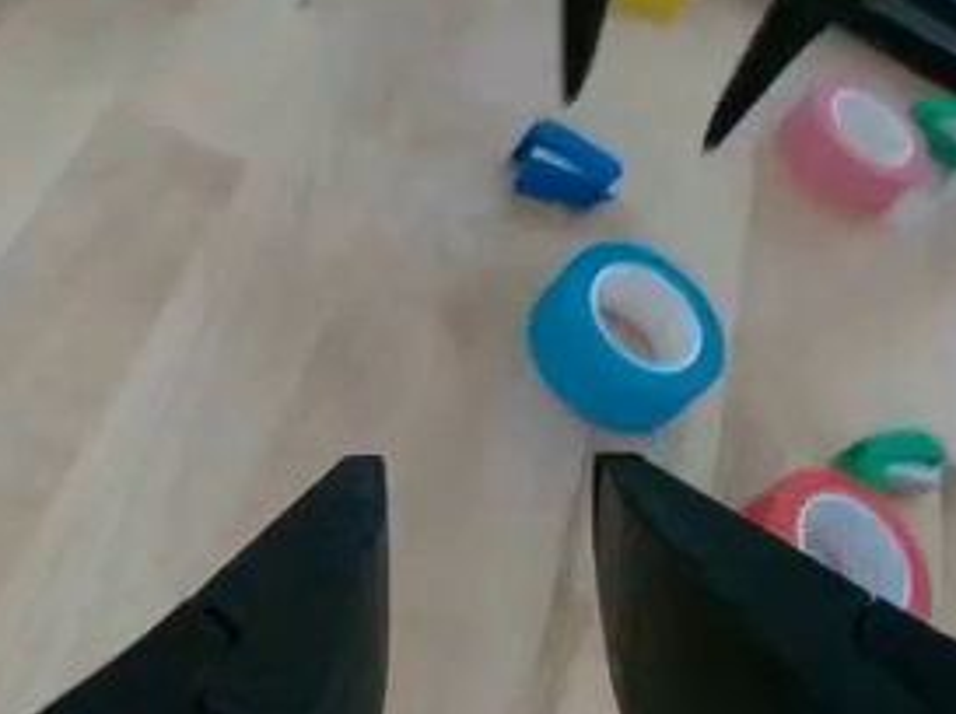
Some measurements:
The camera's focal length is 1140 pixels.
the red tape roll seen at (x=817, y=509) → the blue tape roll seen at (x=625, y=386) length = 72 mm.
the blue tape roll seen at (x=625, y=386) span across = 57 mm.
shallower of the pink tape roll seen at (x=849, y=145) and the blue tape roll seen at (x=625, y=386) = The blue tape roll.
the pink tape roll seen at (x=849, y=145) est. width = 58 mm.
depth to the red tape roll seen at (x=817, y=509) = 358 mm.
